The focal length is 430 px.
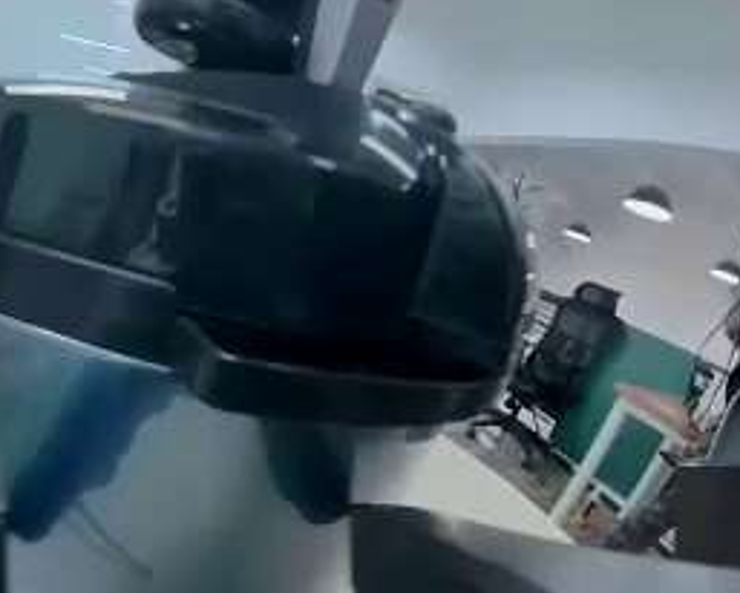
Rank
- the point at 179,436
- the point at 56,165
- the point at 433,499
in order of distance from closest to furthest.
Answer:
the point at 56,165
the point at 179,436
the point at 433,499

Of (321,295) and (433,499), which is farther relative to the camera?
(433,499)

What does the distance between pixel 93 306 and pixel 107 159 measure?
26 mm

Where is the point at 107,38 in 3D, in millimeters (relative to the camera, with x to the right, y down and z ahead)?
(-1960, -2209, 2812)

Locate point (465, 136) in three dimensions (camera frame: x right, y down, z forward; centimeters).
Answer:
(108.3, -169.9, 483.2)

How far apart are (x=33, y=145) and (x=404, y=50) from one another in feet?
16.12

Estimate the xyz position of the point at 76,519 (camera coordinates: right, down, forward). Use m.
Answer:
(-0.058, 0.049, 0.069)

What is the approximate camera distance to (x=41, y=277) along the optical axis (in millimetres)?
58

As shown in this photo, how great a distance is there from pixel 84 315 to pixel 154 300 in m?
0.01

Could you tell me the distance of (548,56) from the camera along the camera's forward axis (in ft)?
13.49

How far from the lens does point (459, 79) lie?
15.453 feet

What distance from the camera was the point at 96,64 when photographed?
281.9cm

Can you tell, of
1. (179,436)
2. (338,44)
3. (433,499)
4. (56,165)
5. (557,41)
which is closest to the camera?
(56,165)

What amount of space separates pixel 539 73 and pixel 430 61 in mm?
1088

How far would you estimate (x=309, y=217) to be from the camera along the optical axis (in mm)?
84

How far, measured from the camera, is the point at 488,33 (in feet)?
15.41

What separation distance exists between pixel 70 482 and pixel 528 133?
15.421ft

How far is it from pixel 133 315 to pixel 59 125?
3.7 centimetres

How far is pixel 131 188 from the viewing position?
6.4 cm

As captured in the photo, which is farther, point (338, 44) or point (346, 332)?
point (338, 44)

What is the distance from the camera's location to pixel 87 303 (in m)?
0.06

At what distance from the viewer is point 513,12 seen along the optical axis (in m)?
4.42

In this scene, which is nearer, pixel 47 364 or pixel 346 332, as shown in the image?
pixel 47 364
